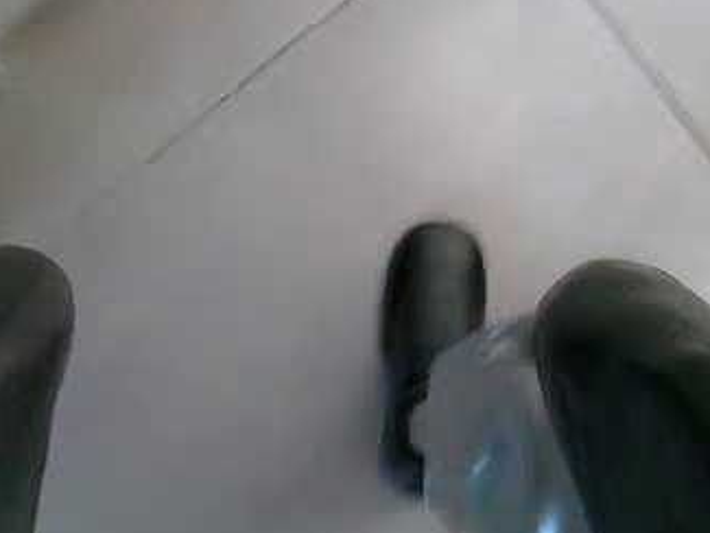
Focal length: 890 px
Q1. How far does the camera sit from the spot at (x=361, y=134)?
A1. 24.7 inches.

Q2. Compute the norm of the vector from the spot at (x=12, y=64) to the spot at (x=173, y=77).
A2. 4.6 inches.

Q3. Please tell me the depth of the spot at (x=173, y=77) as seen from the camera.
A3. 24.6 inches.

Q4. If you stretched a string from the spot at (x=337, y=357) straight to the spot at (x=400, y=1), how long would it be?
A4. 9.9 inches.

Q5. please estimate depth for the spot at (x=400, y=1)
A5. 24.6 inches.

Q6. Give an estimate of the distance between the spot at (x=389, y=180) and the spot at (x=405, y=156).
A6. 0.8 inches.

